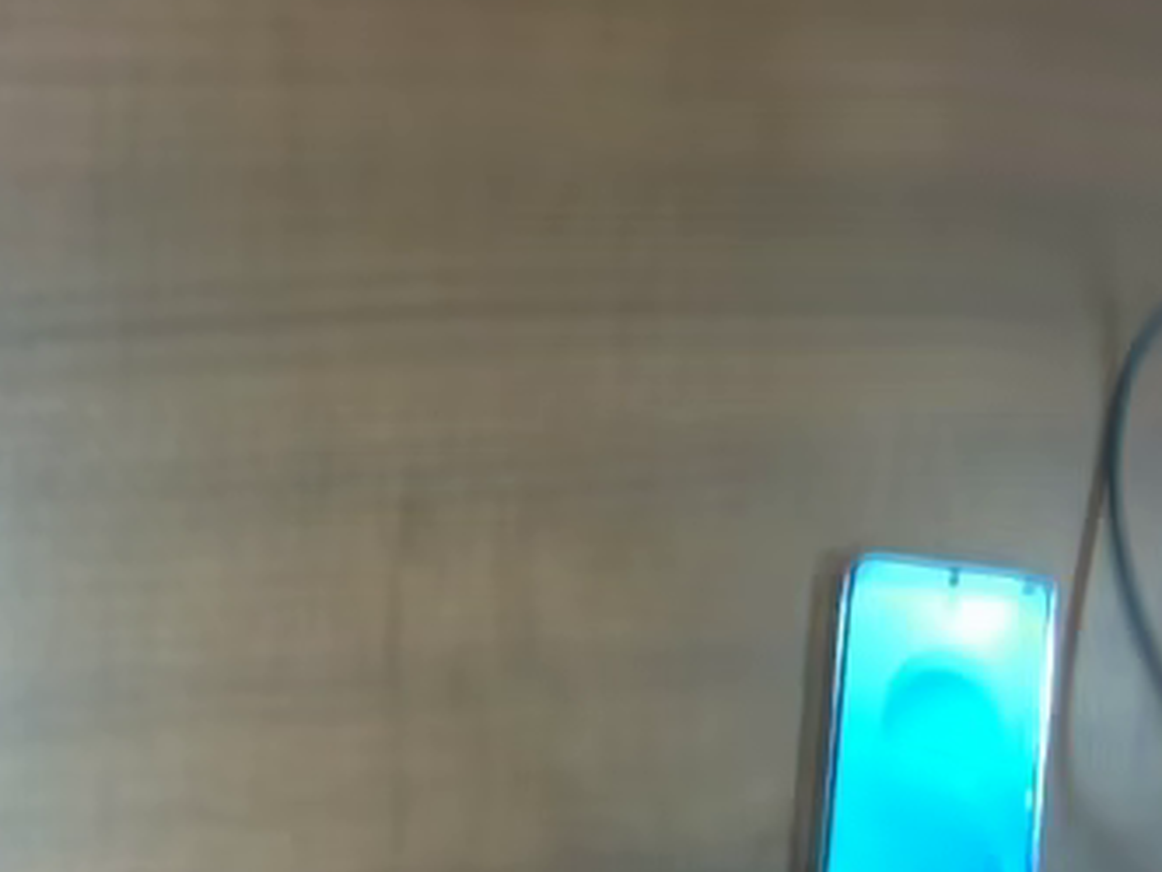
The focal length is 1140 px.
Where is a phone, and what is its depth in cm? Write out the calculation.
Pixel: (929, 688)
Opposite edges: (804, 810), (1038, 830)
Size in pixels = sqrt((1038 - 804)^2 + (830 - 810)^2) = 235 px
Real size ≈ 7.2 cm
Distance from the camera = focal length * real size / size in pixels = 1140 * 7.2 / 235 = 34.9 cm
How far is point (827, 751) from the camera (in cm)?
33.2
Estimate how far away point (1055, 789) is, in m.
0.349
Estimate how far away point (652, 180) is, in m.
0.330
